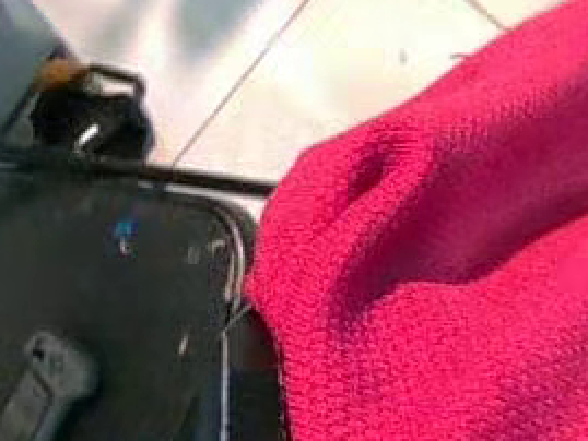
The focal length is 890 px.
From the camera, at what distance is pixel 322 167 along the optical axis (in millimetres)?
90

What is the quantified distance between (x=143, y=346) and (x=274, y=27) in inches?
21.88

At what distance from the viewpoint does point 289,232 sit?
0.09 meters

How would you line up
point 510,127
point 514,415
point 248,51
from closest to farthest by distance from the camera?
point 514,415
point 510,127
point 248,51

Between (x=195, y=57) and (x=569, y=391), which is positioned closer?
(x=569, y=391)

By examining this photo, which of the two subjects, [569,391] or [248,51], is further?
[248,51]

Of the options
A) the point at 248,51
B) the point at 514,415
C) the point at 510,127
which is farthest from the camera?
the point at 248,51

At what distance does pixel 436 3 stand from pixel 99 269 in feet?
1.79

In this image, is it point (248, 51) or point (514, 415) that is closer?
point (514, 415)

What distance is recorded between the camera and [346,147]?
9.0 centimetres

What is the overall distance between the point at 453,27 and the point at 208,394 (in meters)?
1.06

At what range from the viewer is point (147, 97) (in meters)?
1.31

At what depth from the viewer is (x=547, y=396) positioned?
0.07 meters

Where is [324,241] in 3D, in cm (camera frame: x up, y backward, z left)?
(-0.2, -8.2, -0.3)

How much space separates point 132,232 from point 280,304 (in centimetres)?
78.3

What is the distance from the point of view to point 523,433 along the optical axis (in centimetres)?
7.0

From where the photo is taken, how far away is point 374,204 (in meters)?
0.08

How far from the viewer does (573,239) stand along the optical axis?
0.09 meters

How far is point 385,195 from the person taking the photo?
0.277 ft

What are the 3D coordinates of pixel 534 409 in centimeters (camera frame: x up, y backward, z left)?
(-1.5, -7.1, -1.9)

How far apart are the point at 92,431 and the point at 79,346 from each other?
0.278ft

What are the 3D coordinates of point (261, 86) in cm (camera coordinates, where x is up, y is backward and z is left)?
(18.7, -122.2, 4.8)
